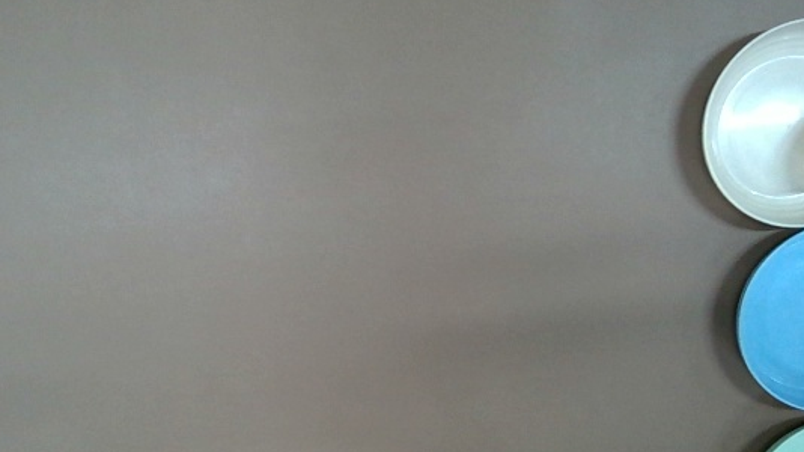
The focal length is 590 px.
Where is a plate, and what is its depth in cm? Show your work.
Location: (761, 125)
Edge pixels: (761, 35), (761, 220)
Apparent span = 220 - 35 = 185 px
Real span: about 18.2 cm
Distance = focal length * real span / apparent span = 590 * 18.2 / 185 = 58.0 cm
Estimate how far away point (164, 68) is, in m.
0.585
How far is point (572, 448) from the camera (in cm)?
63.4
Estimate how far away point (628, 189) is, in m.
0.596
